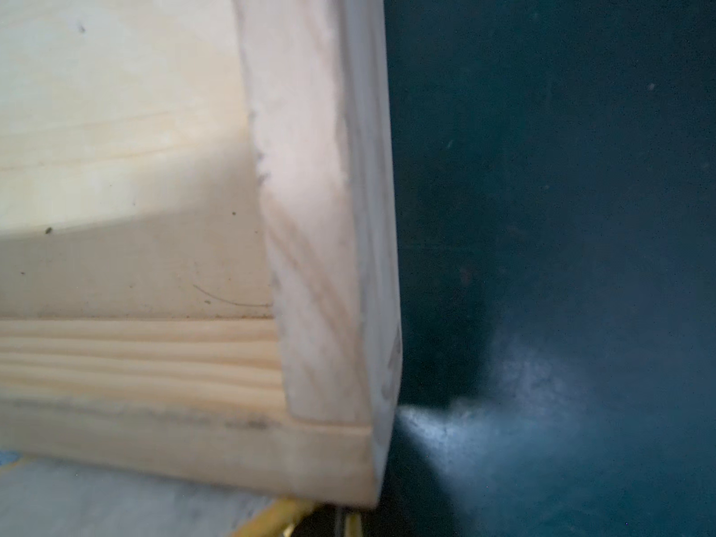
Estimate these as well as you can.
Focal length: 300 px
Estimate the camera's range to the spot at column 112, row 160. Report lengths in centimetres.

Approx. 11.1 centimetres

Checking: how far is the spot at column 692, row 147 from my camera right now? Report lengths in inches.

Approx. 3.1 inches

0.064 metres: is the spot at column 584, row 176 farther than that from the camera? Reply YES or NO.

YES

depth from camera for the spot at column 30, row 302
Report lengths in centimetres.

Approx. 13.4 centimetres

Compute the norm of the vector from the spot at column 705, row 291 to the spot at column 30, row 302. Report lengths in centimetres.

Approx. 24.9 centimetres

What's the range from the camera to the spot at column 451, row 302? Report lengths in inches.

Approx. 3.8 inches

